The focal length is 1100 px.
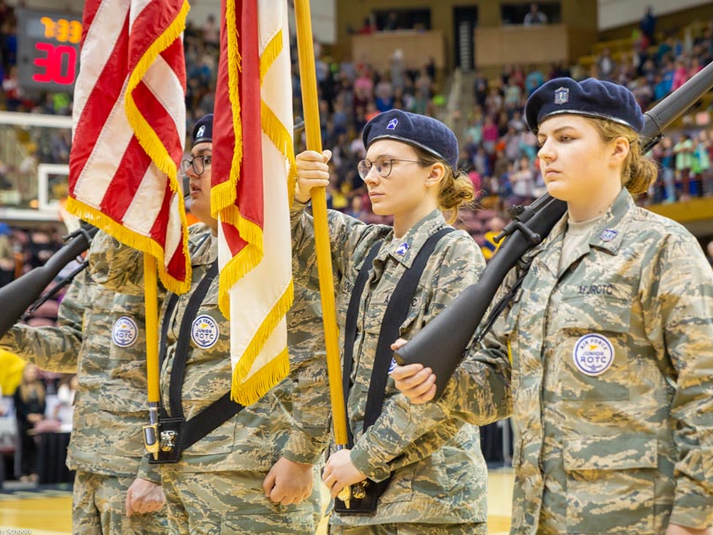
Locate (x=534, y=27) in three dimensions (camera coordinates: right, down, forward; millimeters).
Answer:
(4355, -5883, 26747)

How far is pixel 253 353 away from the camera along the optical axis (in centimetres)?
349

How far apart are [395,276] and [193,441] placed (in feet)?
3.32

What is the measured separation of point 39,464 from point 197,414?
8316 millimetres

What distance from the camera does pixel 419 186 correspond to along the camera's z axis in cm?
347

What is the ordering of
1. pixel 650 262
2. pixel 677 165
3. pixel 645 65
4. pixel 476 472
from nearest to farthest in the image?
1. pixel 650 262
2. pixel 476 472
3. pixel 677 165
4. pixel 645 65

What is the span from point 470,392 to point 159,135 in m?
1.99

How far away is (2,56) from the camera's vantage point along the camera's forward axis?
23.4 metres

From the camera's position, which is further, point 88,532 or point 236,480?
point 88,532

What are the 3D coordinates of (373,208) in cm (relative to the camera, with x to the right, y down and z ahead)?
(5, -19, 352)

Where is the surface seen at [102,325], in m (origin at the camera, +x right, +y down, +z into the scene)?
(-1.09, 0.25, 4.73)

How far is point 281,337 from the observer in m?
3.56

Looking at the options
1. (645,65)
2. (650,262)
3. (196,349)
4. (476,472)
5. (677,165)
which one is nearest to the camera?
(650,262)

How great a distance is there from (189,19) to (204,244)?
77.5 ft

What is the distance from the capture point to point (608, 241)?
104 inches

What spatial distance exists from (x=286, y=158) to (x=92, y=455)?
1.69 meters

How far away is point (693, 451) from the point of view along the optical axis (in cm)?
238

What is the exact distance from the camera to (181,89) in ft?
14.4

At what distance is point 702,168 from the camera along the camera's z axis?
18.2 m

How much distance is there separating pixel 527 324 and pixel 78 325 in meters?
2.97

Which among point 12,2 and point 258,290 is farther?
point 12,2

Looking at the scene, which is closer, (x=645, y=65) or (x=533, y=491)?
(x=533, y=491)

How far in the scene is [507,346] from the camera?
2899 mm
